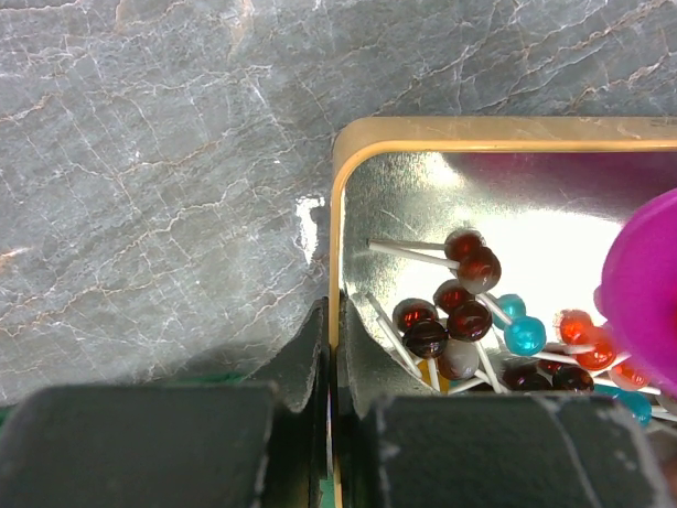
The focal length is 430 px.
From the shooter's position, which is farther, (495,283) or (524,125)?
(495,283)

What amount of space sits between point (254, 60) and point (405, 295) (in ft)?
0.377

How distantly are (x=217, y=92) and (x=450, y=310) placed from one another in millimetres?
131

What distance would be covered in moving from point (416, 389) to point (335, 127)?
0.438ft

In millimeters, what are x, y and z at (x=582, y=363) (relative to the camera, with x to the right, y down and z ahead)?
(91, 41, 159)

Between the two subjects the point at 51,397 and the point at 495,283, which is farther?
the point at 495,283

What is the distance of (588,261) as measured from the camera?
165 millimetres

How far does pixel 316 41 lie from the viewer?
0.579 feet

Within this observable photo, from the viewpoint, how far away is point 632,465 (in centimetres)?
3.0

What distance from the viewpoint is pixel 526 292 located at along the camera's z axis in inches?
6.52

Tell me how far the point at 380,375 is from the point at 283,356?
0.075 ft

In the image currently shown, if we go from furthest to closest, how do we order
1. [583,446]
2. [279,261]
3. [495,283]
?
[279,261]
[495,283]
[583,446]

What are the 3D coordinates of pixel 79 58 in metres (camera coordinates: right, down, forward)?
(-0.110, -0.083, 0.183)

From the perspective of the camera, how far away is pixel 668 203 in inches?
5.86

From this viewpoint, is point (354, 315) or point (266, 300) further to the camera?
point (266, 300)

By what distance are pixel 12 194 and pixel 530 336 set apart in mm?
230

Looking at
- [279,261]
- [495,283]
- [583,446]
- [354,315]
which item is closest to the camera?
[583,446]

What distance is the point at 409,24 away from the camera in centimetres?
17.3

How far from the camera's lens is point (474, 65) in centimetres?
17.5

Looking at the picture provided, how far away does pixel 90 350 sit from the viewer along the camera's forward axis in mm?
211

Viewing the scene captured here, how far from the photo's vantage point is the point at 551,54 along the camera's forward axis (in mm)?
172

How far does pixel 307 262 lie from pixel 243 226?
3.3 cm

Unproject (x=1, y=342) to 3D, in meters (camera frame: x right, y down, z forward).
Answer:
(-0.167, 0.044, 0.213)
